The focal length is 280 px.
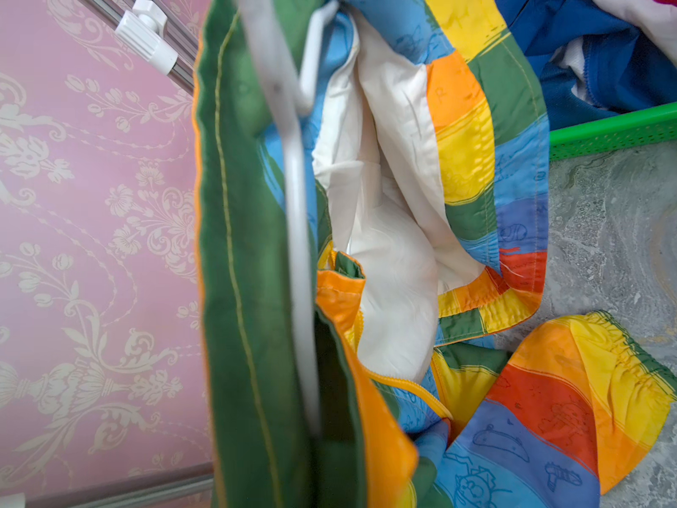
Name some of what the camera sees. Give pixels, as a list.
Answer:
- white hanger (298,220)

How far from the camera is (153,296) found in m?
0.49

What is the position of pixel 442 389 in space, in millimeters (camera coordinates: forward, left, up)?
(375, -129, -161)

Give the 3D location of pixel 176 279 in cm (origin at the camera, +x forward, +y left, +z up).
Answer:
(53.1, 31.6, -4.6)

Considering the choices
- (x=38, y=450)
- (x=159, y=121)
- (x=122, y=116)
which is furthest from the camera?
(x=159, y=121)

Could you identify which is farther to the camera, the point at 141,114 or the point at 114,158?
the point at 141,114

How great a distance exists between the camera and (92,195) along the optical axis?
0.42 metres

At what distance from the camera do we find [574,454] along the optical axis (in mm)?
231

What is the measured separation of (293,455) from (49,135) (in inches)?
21.98

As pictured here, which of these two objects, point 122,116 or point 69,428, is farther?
point 122,116

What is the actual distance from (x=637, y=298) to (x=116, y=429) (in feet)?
2.38

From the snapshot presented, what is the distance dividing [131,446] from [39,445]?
0.418 feet

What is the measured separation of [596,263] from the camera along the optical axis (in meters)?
0.35

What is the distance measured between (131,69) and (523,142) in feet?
2.01

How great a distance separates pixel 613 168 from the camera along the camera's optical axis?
370mm

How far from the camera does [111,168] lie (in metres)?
0.44

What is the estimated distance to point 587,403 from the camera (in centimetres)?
25.0

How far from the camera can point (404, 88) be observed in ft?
0.45
